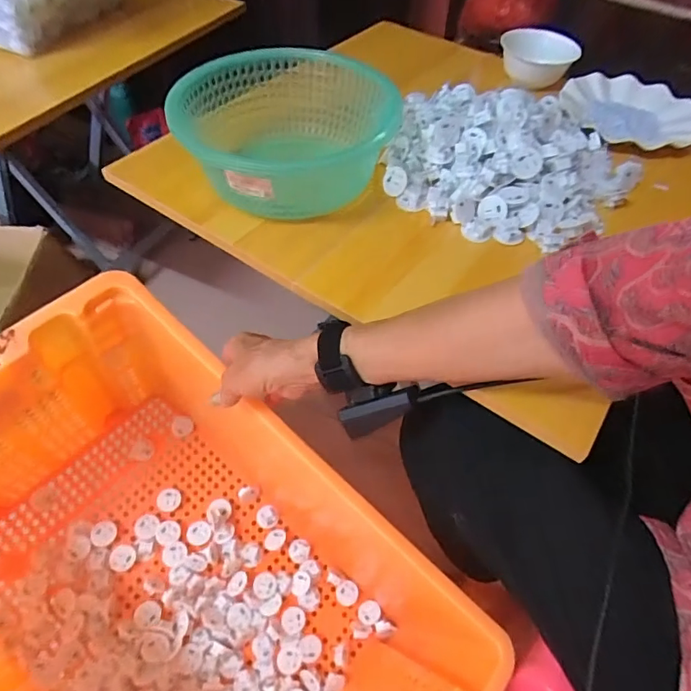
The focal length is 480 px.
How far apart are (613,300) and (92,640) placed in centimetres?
72.2

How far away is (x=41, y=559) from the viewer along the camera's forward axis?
66.9cm

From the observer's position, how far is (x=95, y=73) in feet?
2.966

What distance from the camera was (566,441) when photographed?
0.384m

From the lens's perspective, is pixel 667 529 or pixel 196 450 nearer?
pixel 667 529

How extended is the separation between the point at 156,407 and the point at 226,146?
1.415 ft

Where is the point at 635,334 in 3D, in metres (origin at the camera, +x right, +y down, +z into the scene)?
(0.171, -0.007, 0.279)

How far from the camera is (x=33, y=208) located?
1044 millimetres

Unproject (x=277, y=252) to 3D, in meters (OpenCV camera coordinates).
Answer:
(-0.068, -0.094, 0.485)

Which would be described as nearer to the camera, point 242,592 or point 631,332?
point 631,332

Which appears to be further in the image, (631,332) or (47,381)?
(47,381)

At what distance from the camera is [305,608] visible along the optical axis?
0.708 metres

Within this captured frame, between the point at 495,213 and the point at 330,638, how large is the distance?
625mm

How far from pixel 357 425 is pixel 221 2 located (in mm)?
926

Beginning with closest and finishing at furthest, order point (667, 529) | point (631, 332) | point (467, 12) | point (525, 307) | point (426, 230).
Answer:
1. point (631, 332)
2. point (525, 307)
3. point (667, 529)
4. point (426, 230)
5. point (467, 12)

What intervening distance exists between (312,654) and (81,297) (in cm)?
56.2

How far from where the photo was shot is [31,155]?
138.5 cm

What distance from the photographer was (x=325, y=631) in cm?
71.0

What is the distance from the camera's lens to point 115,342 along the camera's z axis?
0.596 metres

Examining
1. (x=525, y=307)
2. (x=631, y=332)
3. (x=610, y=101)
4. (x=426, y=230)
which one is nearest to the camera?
(x=631, y=332)

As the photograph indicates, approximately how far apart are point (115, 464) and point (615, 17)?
51.79 inches

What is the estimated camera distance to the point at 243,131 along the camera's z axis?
0.604 metres

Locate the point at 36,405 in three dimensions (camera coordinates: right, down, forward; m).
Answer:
(-0.354, 0.069, 0.564)
